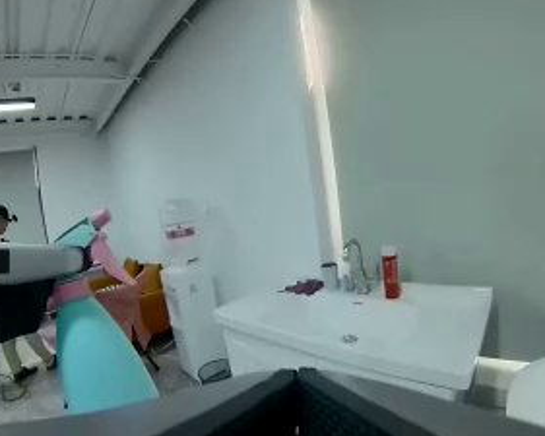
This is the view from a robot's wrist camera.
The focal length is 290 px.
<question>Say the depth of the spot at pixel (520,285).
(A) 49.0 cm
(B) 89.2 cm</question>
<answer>B</answer>
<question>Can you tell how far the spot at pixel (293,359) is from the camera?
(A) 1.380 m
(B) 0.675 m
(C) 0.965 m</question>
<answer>C</answer>
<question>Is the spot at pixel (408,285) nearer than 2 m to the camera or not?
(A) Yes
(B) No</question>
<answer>A</answer>
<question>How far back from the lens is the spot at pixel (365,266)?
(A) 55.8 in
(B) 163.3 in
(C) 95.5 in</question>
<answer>A</answer>
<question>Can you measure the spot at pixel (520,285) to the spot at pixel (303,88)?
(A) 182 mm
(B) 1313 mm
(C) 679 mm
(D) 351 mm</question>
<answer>B</answer>
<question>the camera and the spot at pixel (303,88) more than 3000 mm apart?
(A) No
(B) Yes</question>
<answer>A</answer>
